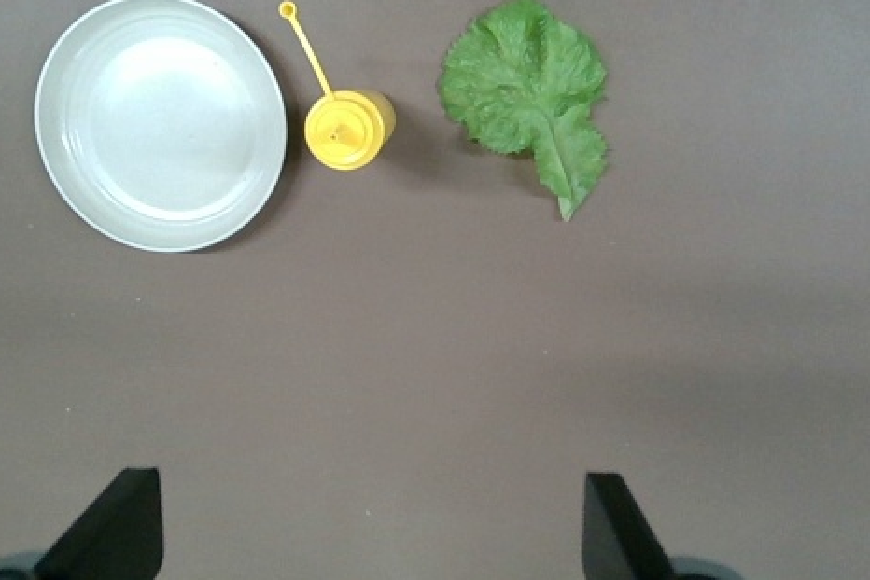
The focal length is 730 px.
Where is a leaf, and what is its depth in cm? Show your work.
Location: (523, 75)
Edge pixels: (465, 33), (605, 153)
Apparent size = sqrt((605 - 465)^2 + (153 - 33)^2) = 184 px
True size ≈ 14.2 cm
Distance from the camera = focal length * true size / apparent size = 730 * 14.2 / 184 = 56.3 cm
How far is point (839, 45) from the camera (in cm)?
54.4
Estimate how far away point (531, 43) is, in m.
0.541
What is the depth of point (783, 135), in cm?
55.8
